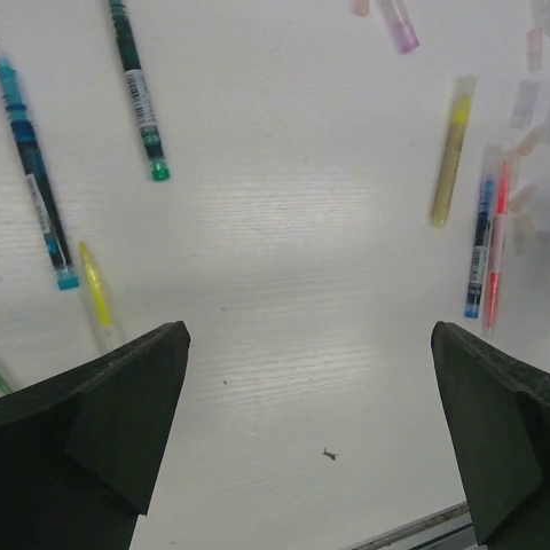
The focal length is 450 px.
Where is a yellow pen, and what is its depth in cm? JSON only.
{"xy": [468, 83], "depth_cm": 35.1}
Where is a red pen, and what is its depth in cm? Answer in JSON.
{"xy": [503, 186], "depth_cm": 36.9}
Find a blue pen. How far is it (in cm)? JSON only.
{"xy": [38, 180], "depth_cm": 22.2}
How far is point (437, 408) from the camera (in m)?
0.349
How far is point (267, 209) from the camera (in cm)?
28.2
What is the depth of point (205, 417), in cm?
26.9
